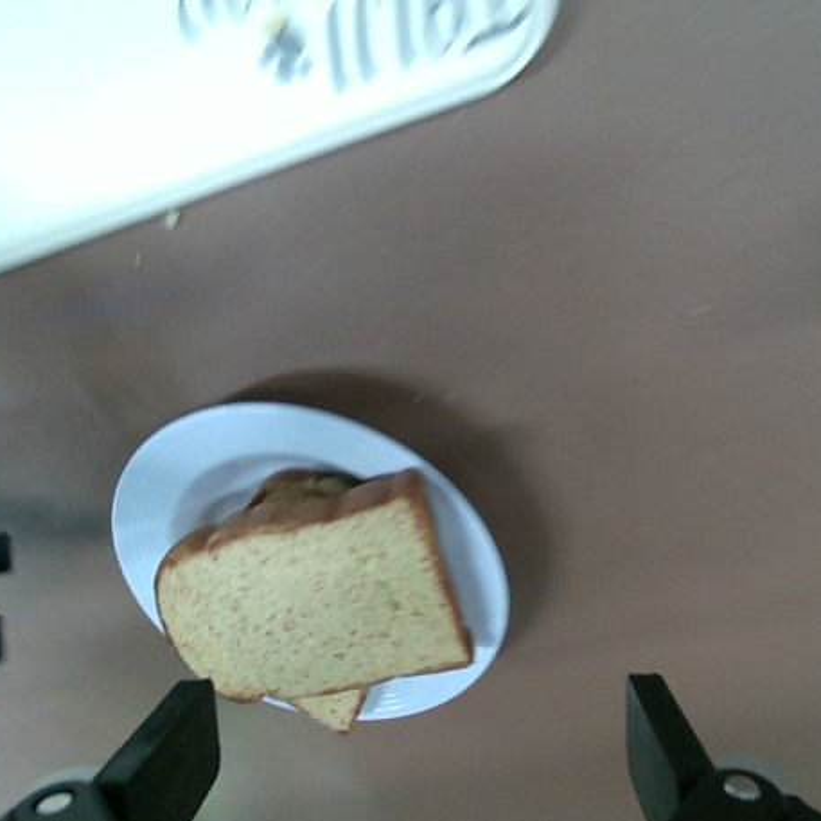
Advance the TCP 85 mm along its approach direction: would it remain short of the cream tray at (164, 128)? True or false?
True.
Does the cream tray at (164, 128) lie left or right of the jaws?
Left.
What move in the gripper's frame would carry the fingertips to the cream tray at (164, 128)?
116 mm to the left / 172 mm up / 147 mm forward.
